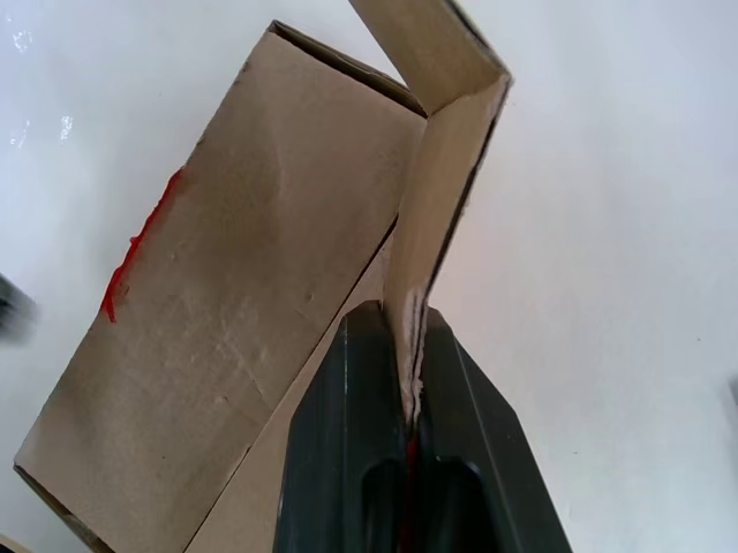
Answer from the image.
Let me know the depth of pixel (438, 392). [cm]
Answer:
The camera is 6.5 centimeters from pixel (438, 392).
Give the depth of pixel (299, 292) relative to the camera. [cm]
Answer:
11.2 centimeters, roughly.
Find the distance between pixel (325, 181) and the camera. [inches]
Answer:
4.4 inches, roughly.
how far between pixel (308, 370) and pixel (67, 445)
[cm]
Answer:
Just about 7.2 centimeters.
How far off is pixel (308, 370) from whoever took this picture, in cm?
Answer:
About 11.2 centimeters.
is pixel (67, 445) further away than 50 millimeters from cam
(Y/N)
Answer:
Y
